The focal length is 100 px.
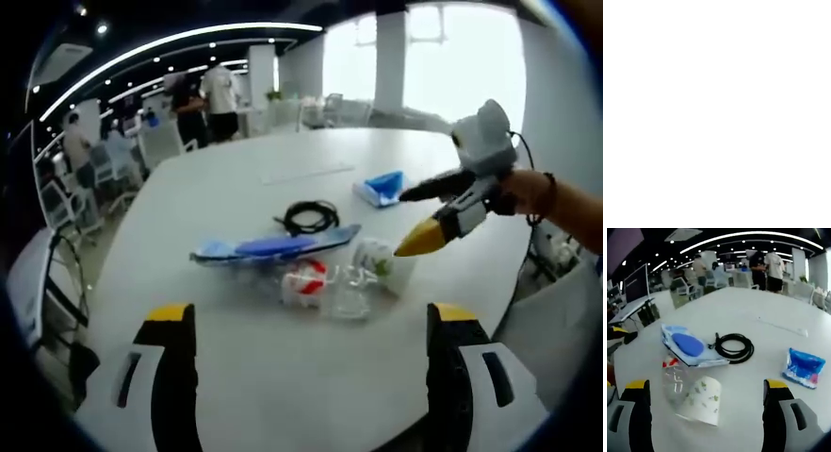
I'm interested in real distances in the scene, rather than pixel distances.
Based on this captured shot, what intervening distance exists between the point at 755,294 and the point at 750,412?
769mm

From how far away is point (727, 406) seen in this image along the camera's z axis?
0.16 meters

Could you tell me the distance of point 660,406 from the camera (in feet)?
0.51

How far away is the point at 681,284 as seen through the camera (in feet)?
7.01

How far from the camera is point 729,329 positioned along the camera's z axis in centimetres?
36.0

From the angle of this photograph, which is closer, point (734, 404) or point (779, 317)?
point (734, 404)

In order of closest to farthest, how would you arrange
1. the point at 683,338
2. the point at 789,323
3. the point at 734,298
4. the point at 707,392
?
the point at 707,392, the point at 683,338, the point at 789,323, the point at 734,298

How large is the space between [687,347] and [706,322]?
8.32 inches

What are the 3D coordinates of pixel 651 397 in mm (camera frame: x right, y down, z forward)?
(-160, 146, 170)

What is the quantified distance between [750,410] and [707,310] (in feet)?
1.60

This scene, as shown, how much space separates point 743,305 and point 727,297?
0.19 metres

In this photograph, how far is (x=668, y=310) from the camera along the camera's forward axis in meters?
1.77

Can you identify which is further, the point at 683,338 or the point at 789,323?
the point at 789,323

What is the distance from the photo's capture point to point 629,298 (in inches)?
18.60

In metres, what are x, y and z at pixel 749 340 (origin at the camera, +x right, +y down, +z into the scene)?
(0.093, 0.001, 0.286)

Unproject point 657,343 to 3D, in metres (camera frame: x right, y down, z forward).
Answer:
(-0.242, 0.015, 0.336)

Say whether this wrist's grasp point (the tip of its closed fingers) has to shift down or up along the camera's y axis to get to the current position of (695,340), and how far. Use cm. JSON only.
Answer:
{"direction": "up", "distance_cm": 5.2}

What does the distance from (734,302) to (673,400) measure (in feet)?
1.90

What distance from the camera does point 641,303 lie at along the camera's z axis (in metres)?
0.41

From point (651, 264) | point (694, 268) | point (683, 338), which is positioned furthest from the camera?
point (651, 264)

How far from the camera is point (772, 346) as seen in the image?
0.27 meters

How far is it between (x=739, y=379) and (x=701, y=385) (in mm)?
98

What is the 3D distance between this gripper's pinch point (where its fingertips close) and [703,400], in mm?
40

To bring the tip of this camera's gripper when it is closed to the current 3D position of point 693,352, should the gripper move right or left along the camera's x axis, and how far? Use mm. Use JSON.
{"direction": "left", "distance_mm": 52}

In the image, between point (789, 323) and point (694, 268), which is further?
point (694, 268)

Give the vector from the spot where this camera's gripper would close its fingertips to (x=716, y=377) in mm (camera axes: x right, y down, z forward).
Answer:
(2, 35, 89)

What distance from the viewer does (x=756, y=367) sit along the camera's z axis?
0.23 metres
